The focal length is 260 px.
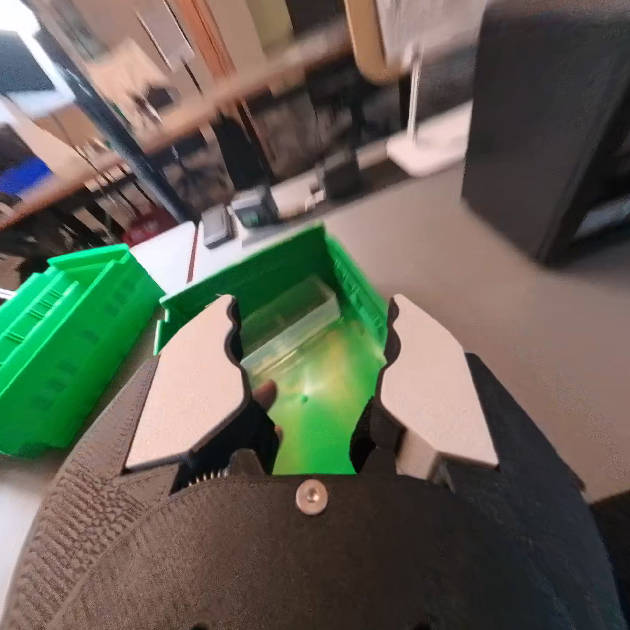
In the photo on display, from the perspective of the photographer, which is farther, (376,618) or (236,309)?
(236,309)

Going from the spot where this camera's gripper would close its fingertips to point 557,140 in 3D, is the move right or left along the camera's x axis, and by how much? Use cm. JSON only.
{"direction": "right", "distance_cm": 20.0}

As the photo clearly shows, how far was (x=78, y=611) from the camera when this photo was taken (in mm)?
38

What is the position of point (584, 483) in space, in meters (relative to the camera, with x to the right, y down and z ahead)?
(0.192, 0.120, 0.189)

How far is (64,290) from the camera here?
50.1cm

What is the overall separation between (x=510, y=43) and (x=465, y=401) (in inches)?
12.71

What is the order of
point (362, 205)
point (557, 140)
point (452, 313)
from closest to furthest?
1. point (557, 140)
2. point (452, 313)
3. point (362, 205)

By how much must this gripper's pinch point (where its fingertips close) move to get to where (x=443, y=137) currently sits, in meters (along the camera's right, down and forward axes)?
(0.251, -0.334, 0.370)

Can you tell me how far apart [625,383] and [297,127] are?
3.52 m

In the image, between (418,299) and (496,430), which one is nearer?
(496,430)

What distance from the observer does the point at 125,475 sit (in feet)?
0.19

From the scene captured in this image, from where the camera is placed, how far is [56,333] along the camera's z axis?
0.33m

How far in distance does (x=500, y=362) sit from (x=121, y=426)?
293 mm

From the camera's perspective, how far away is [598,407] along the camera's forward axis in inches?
8.28

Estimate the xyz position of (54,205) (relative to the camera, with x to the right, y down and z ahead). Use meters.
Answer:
(-1.497, -0.630, 1.521)

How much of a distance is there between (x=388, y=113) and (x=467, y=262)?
2.76m

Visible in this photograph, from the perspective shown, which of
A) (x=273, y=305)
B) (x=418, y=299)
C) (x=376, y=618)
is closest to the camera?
(x=376, y=618)

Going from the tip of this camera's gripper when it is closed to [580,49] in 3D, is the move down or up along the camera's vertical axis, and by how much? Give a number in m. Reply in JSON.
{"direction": "up", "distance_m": 0.170}

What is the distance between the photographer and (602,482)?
0.611 ft

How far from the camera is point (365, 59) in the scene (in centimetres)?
39.0

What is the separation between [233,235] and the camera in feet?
1.81

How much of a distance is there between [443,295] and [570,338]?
118mm

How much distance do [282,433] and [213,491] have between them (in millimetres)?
241

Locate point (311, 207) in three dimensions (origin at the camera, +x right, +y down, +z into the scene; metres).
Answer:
(-0.007, -0.213, 0.522)

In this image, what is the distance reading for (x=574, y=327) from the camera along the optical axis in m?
0.25

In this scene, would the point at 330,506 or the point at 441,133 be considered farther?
the point at 441,133

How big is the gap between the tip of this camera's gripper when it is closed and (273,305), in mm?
206
